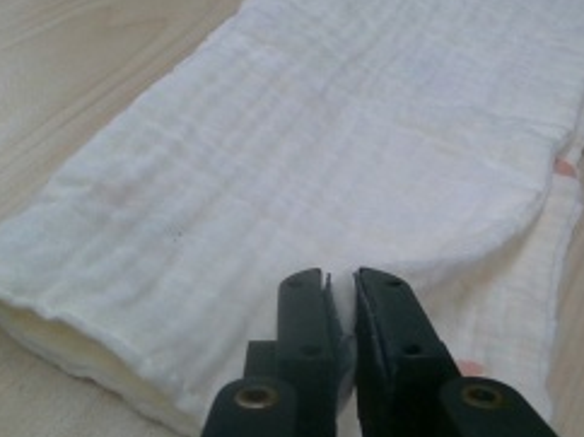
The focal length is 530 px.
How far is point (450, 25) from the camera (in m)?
0.222
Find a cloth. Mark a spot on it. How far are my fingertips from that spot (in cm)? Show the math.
Where the fingertips would meet: at (334, 315), depth ≈ 11.4 cm
Cloth: at (298, 148), depth ≈ 17.4 cm
Ahead = object depth - fingertip depth = 17.4 - 11.4 = 6.0 cm
Right of the fingertips ≈ -0.7 cm
Down from the fingertips ≈ -5.1 cm
Total distance = √(ahead² + right² + down²) = √(6.0² + (-0.7)² + (-5.1)²) = 7.9 cm
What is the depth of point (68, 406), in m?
0.128
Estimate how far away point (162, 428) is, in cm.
11.8
